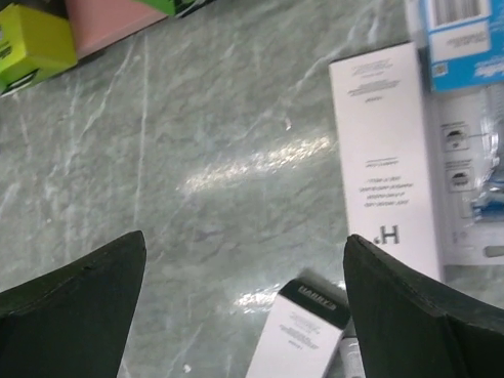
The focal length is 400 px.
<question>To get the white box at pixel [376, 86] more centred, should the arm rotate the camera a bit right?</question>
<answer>Yes</answer>
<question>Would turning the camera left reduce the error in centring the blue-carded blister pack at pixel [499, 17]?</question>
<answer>No</answer>
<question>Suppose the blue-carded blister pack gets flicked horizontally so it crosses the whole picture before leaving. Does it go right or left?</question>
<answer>Left</answer>
